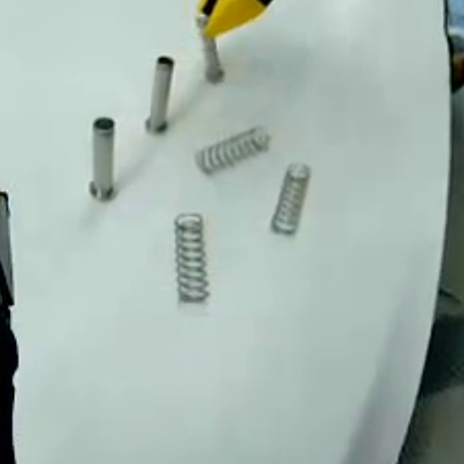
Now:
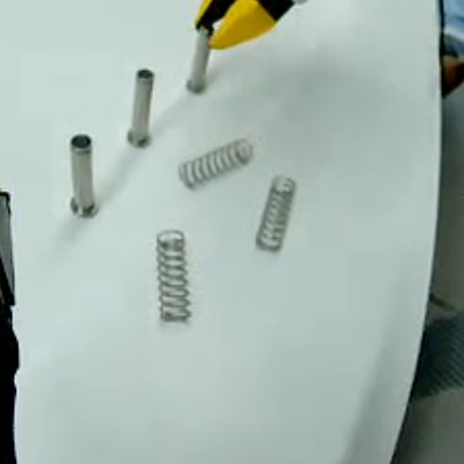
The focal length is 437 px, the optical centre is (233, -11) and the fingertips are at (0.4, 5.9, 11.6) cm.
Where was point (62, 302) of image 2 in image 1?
[77, 289]
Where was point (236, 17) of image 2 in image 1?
[226, 4]
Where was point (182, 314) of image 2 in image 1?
[199, 295]
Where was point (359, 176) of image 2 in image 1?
[371, 165]
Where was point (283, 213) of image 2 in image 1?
[298, 198]
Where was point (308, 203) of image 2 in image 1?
[321, 190]
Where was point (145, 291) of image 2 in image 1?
[162, 274]
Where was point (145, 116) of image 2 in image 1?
[164, 103]
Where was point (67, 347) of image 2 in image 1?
[78, 335]
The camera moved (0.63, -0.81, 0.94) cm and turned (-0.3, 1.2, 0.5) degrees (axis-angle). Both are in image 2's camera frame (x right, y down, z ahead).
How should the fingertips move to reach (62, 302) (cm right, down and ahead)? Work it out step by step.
Same point in image 1: (77, 289)
Lens distortion: too large to triangulate
Depth by eye: about 16.7 cm
Right of the camera: about -8.7 cm
Down from the camera: about 15.9 cm
Offset = (right, down, depth) - fingertips = (-8.7, 15.9, 16.7) - (0.4, 5.9, 11.6) = (-9.1, 10.0, 5.1) cm
Between the fingers? no
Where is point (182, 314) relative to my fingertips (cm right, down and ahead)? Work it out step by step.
Same point in image 1: (199, 295)
Lens distortion: too large to triangulate
Depth by eye: about 17.6 cm
Right of the camera: about -2.6 cm
Down from the camera: about 16.6 cm
Offset = (right, down, depth) - fingertips = (-2.6, 16.6, 17.6) - (0.4, 5.9, 11.6) = (-3.0, 10.7, 6.0) cm
Between the fingers? no
